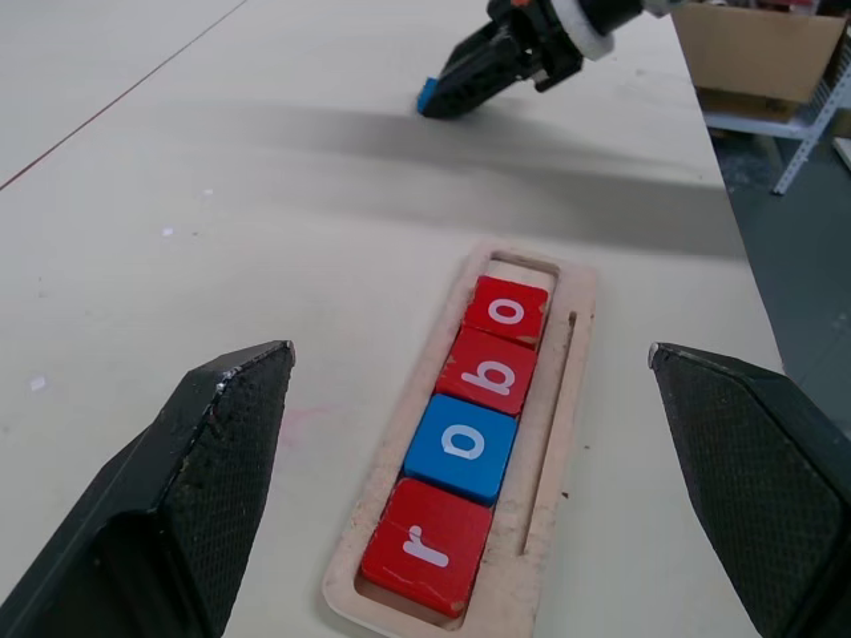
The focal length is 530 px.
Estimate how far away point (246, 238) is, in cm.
25.2
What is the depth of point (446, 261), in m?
0.25
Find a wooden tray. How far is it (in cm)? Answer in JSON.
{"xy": [507, 590], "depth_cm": 14.9}
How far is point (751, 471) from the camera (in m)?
0.07
